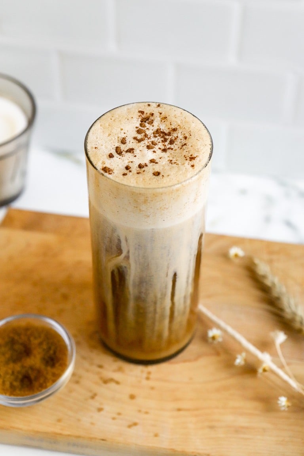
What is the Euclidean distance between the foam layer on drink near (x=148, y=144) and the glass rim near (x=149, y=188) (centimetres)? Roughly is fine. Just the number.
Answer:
3
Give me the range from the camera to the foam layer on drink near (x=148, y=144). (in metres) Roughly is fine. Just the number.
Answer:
0.44
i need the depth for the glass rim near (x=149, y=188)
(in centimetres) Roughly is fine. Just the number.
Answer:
41
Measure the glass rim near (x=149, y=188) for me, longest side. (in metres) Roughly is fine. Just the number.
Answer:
0.06
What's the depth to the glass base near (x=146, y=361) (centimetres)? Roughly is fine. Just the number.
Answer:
52
